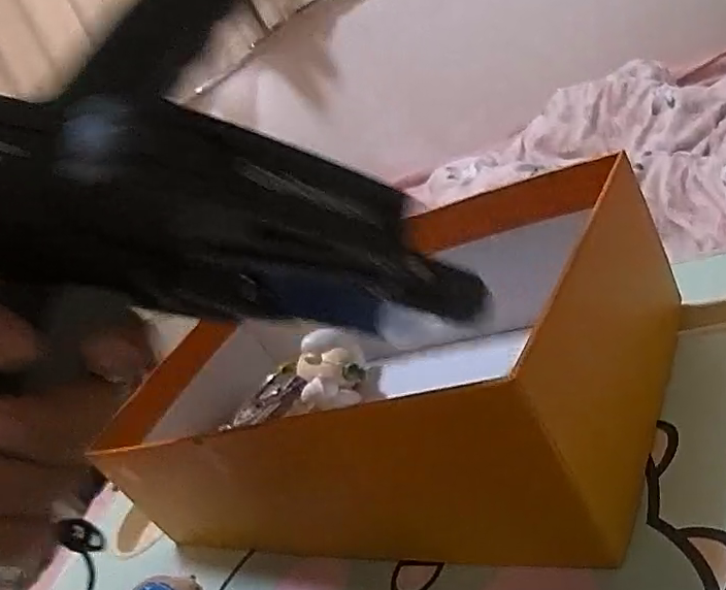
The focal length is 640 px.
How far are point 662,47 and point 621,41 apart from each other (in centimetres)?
9.3

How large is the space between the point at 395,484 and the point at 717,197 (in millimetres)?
650

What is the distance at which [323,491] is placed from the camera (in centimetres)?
18.7

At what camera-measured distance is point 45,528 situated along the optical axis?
0.141 m

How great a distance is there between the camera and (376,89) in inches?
63.51

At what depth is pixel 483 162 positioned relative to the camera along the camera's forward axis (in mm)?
1153

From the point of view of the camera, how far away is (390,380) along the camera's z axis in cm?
30.8

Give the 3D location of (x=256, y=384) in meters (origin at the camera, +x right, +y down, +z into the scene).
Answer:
(-0.063, 0.050, 0.366)

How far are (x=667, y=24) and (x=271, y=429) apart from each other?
1.393 m

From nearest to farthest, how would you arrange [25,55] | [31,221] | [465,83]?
1. [31,221]
2. [465,83]
3. [25,55]

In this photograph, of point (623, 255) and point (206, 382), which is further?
point (206, 382)

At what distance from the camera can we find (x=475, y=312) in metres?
0.218

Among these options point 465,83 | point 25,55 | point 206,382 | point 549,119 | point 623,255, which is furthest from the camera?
point 25,55

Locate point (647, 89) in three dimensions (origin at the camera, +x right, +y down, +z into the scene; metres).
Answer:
(0.453, -0.371, 0.964)

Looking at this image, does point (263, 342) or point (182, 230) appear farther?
point (263, 342)

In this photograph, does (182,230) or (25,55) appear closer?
(182,230)

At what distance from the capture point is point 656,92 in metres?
0.948

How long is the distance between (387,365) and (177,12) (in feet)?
0.696

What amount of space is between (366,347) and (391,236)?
0.579 ft

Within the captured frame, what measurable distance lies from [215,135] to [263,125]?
1.758m

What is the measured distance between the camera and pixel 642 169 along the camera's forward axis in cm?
77.6

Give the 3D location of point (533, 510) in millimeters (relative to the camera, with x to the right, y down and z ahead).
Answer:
(42, 53, 146)

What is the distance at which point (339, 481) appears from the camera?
0.586 feet
